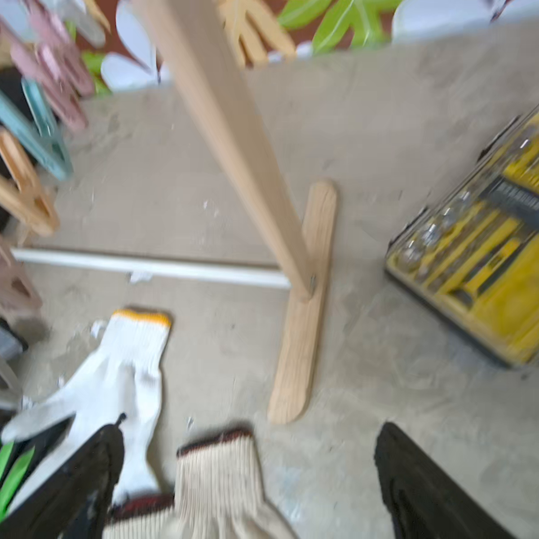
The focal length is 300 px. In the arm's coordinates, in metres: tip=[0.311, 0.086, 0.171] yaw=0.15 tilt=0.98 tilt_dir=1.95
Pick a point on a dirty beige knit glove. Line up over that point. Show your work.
Dirty beige knit glove: at (222, 508)
Spot straight below the gripper: (313, 439)
Error right in the picture ≈ -0.069 m
Error up in the picture ≈ -0.043 m
Picture right, in the arm's axes = (cos(yaw), sin(yaw)) = (cos(0.15), sin(0.15)) = (0.989, 0.149)
Picture up, in the arm's axes = (-sin(yaw), cos(yaw)) = (-0.149, 0.989)
Move = error right × picture right + error up × picture up = -0.069 × (0.989, 0.149) + (-0.043) × (-0.149, 0.989) = (-0.062, -0.053) m
Goal = tip + move = (0.311, 0.086) + (-0.062, -0.053) = (0.249, 0.033) m
Length of the move = √((-0.062)² + (-0.053)²) = 0.082 m
Lined up already (within 0.02 m)? 0.082 ≥ 0.02, so no
